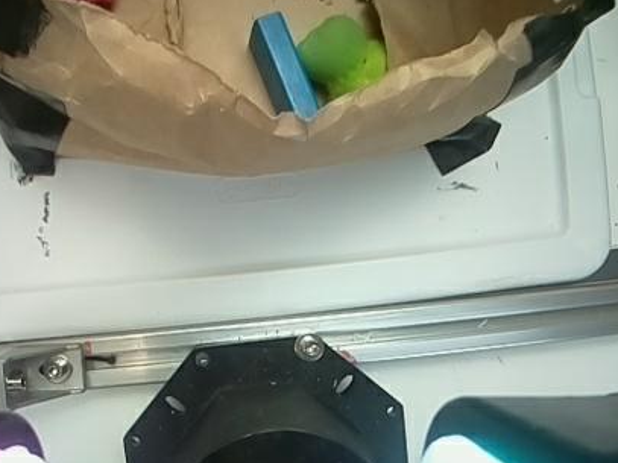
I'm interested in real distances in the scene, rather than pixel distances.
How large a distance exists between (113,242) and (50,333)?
0.205 ft

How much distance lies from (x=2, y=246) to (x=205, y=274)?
11.8 centimetres

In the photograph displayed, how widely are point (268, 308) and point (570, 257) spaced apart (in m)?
0.177

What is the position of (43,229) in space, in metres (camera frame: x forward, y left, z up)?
(0.265, 0.149, 0.002)

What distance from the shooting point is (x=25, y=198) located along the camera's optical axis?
26.6cm

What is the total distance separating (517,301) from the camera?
0.303m

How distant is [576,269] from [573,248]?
0.041 ft

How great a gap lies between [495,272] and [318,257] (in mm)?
102

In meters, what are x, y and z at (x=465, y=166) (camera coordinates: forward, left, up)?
(0.308, -0.090, 0.038)

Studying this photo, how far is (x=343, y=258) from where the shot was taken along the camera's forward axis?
0.290 meters

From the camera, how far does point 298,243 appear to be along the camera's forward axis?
0.943 ft

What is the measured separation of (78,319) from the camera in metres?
0.261

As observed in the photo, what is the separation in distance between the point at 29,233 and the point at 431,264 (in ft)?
0.754

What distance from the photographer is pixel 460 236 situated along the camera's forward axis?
0.991 feet

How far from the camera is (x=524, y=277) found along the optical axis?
0.995ft

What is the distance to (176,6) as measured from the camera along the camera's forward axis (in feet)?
0.928

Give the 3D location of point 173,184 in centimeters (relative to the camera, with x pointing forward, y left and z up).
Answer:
(28.1, 7.6, 2.8)

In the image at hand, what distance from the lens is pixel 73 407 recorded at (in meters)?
0.258
